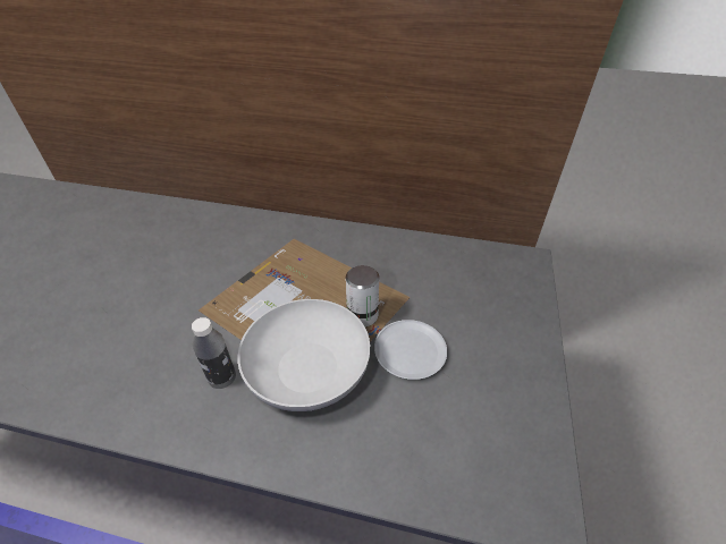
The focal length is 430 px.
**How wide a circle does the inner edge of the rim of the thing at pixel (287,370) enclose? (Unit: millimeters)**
231 millimetres

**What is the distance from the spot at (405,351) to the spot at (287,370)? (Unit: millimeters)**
232 millimetres

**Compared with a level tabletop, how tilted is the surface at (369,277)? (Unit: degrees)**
1 degree

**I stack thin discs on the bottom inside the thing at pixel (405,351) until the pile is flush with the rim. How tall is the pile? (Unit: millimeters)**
9 millimetres

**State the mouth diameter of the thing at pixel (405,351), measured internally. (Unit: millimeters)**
138 millimetres

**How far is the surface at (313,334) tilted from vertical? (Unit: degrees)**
64 degrees

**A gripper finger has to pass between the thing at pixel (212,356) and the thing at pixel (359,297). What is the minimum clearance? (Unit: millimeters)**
246 millimetres

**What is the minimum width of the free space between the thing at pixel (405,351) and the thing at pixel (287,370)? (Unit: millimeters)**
34 millimetres

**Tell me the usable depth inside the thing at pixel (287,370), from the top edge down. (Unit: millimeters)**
63 millimetres

